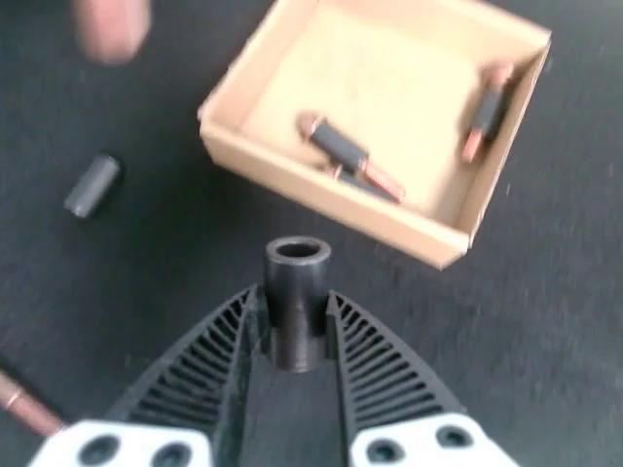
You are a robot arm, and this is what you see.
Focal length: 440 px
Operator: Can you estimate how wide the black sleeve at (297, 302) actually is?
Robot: 0.7 inches.
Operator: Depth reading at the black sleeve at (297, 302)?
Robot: 4.8 inches.
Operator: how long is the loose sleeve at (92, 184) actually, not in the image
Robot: 1.7 inches.
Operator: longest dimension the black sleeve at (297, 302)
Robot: 1.6 inches.
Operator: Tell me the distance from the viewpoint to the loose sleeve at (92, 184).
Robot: 9.8 inches.
